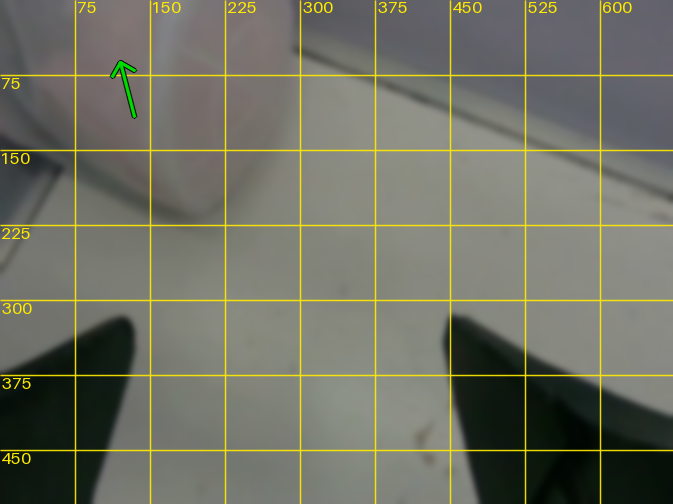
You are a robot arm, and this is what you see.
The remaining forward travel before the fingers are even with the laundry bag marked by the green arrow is 17.2 centimeters.
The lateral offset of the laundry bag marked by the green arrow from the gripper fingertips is 9.7 centimeters to the left.
